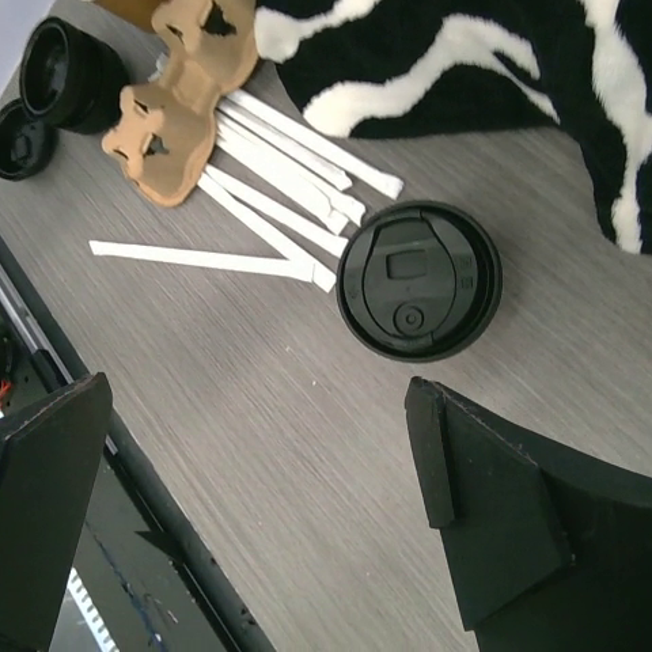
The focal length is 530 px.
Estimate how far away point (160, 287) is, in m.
0.490
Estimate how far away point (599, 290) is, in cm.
32.5
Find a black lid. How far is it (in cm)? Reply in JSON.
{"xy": [419, 292], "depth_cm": 27.6}
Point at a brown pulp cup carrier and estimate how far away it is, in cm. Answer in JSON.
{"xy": [162, 141], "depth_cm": 44.5}
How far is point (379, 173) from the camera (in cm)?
39.0
